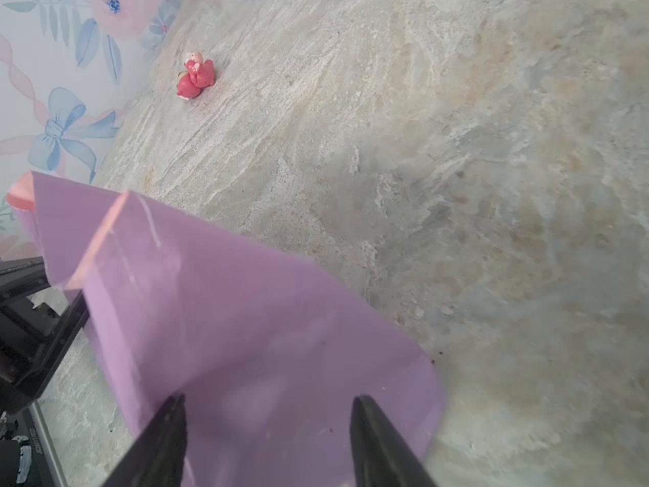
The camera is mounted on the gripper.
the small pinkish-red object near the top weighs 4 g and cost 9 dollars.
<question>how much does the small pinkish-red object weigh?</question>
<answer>it weighs 4 g.</answer>
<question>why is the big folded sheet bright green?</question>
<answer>it's not green, it's lilac</answer>
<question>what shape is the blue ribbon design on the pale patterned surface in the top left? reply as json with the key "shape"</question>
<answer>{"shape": "bow"}</answer>
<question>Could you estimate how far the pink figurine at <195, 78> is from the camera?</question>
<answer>42.4 cm</answer>
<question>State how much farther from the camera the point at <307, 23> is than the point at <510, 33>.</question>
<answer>12.5 cm</answer>
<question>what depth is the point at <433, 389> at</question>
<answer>20.8 cm</answer>
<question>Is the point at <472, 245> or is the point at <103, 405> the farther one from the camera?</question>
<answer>the point at <103, 405></answer>
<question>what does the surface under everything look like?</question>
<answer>it's a mottled grey and beige surface that looks like stone.</answer>
